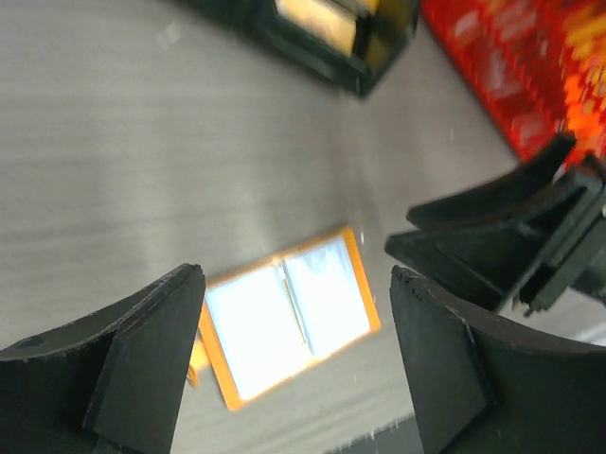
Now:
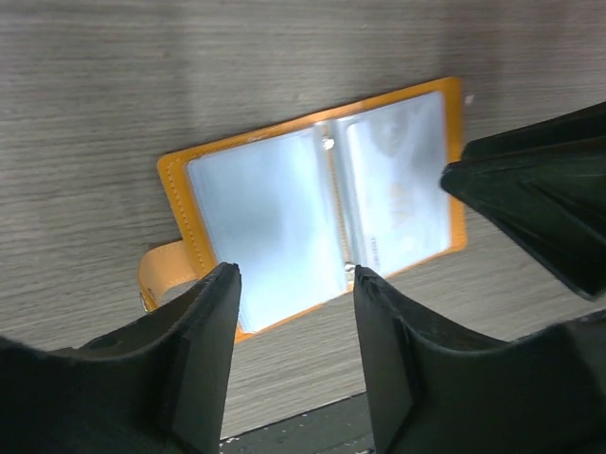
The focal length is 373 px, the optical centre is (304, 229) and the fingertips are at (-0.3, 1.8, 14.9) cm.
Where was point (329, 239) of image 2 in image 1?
[292, 329]
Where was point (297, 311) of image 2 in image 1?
[274, 381]
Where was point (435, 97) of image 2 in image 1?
[339, 239]
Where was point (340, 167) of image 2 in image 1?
[291, 286]
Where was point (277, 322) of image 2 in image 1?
[262, 390]
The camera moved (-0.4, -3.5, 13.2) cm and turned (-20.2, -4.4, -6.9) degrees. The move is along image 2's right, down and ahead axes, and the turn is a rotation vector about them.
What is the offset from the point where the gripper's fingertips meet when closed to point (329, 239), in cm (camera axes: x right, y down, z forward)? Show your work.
In image 1: (292, 329)
Lens distortion: small
Without the rotation = (292, 329) rotated by (20.2, 4.4, 6.9) degrees = (317, 195)
Shift in y = 195 - 239 = -44 px
Pixels from centre = 195 - 229 = -34 px
Depth = (focal length * move down - pixels from centre * move ahead) / shift = (373 * (-3.5) - (-34) * 13.2) / (-44) = (-1305.5 - (-448.8)) / (-44) = -856.7 / (-44) = 19.5 cm
Right of the camera = (x - centre x) * depth / focal length = (329 - 304) * 19.5 / 373 = 1.3 cm
Down from the camera = (y - centre y) * depth / focal length = (239 - 229) * 19.5 / 373 = 0.5 cm
Offset = (right, down, depth) - fingertips = (1.3, 0.5, 19.5) - (-0.3, 1.8, 14.9) = (1.6, -1.3, 4.6) cm
Would closing now pinch that exact spot? no
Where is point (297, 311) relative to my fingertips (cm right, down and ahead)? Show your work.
In image 1: (274, 381)
Lens distortion: small
Without the rotation = (274, 381) rotated by (20.2, 4.4, 6.9) degrees = (295, 239)
Shift in y = 239 - 311 = -72 px
Pixels from centre = 239 - 229 = 10 px
Depth = (focal length * move down - pixels from centre * move ahead) / shift = (373 * (-3.5) - 10 * 13.2) / (-72) = (-1305.5 - 132) / (-72) = -1437.5 / (-72) = 20.0 cm
Right of the camera = (x - centre x) * depth / focal length = (297 - 304) * 20.0 / 373 = -0.4 cm
Down from the camera = (y - centre y) * depth / focal length = (311 - 229) * 20.0 / 373 = 4.4 cm
Offset = (right, down, depth) - fingertips = (-0.4, 4.4, 20.0) - (-0.3, 1.8, 14.9) = (-0.1, 2.6, 5.1) cm
Would closing now pinch that exact spot? no
